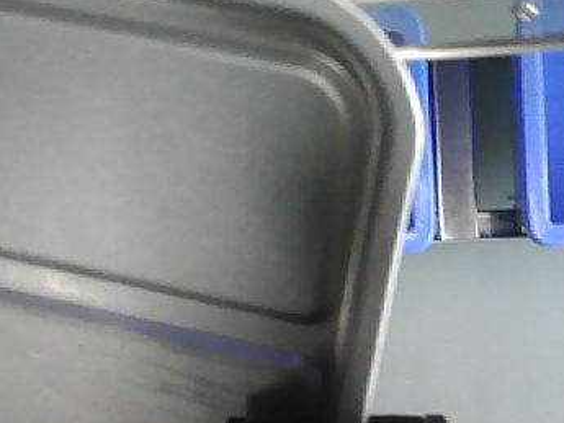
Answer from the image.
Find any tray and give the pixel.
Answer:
x=49, y=185
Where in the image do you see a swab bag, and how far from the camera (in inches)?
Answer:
Not in this picture
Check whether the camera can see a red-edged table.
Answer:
No
